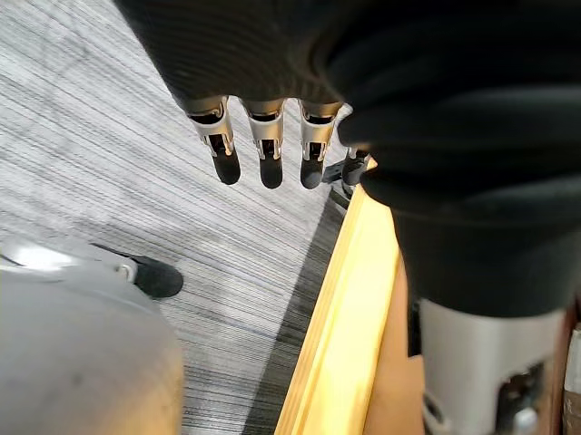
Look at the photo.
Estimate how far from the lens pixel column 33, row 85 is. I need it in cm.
Approximately 46.3 cm
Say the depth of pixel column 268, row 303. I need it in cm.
Approximately 65.7 cm
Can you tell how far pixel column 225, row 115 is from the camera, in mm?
Approximately 124 mm
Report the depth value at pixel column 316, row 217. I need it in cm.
Approximately 75.9 cm
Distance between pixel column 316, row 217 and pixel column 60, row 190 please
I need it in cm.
Approximately 54.6 cm
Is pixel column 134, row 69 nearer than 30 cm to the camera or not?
No
